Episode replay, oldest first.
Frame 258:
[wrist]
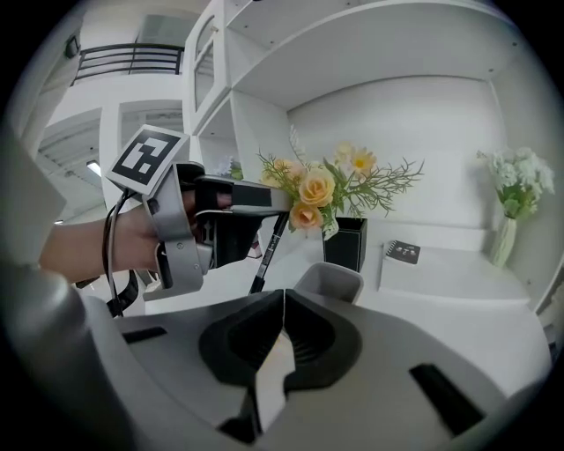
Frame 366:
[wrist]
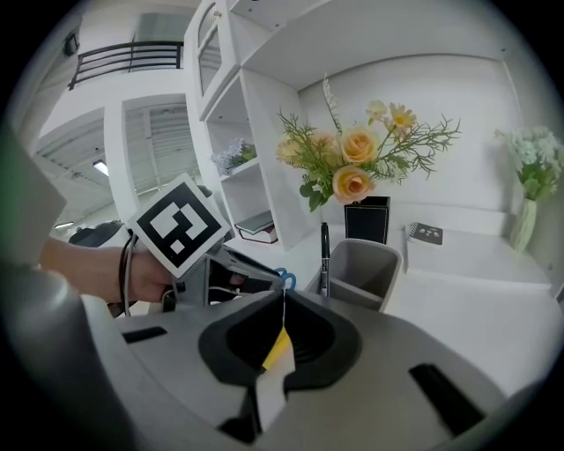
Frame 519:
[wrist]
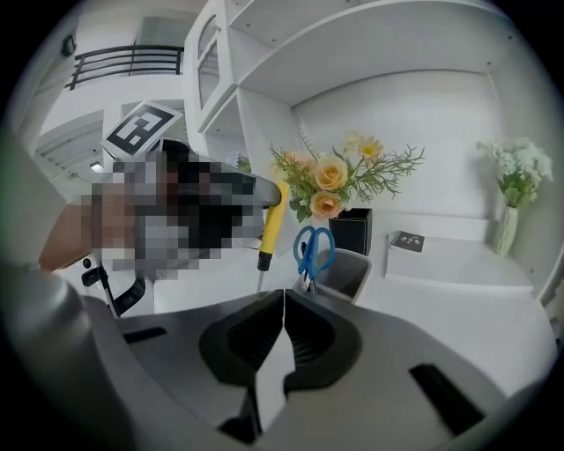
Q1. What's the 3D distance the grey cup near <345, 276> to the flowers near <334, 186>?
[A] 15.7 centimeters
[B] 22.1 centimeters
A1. A

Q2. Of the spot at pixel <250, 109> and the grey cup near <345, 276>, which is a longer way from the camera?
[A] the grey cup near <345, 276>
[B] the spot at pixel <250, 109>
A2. B

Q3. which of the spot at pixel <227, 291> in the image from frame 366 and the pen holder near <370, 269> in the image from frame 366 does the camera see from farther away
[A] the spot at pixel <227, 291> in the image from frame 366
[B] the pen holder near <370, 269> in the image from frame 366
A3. B

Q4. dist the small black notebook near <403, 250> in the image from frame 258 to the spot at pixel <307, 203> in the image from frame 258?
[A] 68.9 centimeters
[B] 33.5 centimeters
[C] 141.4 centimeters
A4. B

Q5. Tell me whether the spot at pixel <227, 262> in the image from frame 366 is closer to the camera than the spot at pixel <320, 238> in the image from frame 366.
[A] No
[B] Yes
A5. B

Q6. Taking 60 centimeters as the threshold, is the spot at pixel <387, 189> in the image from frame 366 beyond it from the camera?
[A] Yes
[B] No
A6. B

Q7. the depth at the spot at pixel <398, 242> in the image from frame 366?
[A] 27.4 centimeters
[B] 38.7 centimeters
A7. A

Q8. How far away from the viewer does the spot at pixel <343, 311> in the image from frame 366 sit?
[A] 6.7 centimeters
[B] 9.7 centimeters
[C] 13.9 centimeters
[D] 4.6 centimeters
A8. A

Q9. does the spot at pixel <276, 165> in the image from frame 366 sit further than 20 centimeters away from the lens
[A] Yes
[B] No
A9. A

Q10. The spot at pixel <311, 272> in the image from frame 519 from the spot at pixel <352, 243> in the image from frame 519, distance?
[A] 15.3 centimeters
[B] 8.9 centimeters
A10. A

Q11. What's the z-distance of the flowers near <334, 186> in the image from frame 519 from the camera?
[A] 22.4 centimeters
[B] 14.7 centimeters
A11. B

